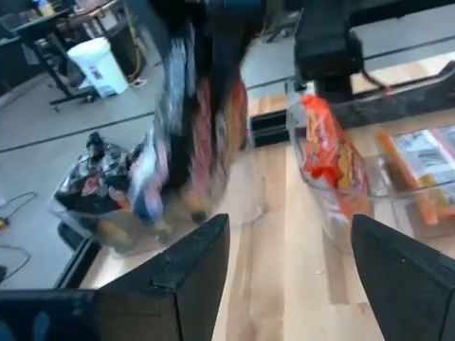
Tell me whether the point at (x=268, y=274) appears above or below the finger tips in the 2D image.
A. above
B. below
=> B. below
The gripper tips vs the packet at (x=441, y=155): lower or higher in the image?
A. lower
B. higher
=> A. lower
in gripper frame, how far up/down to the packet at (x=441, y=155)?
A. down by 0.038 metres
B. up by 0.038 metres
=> A. down by 0.038 metres
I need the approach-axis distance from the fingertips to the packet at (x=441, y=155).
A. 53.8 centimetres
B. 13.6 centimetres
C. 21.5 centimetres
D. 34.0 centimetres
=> C. 21.5 centimetres
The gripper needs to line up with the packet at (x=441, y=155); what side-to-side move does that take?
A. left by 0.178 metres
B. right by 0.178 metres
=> B. right by 0.178 metres
